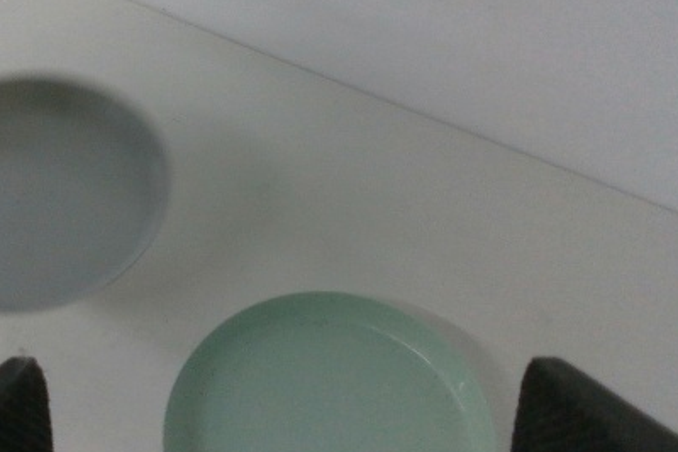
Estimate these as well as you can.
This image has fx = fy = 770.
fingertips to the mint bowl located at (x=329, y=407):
36.0 cm.
